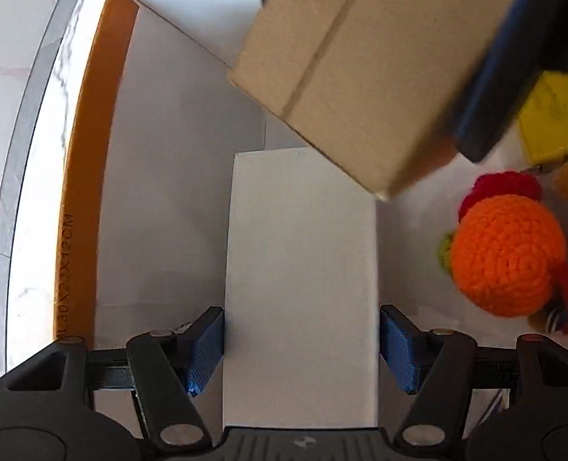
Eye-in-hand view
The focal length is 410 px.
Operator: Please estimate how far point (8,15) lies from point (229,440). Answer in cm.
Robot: about 176.2 cm
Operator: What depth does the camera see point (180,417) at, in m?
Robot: about 0.067 m
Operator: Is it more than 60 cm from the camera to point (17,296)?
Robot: no
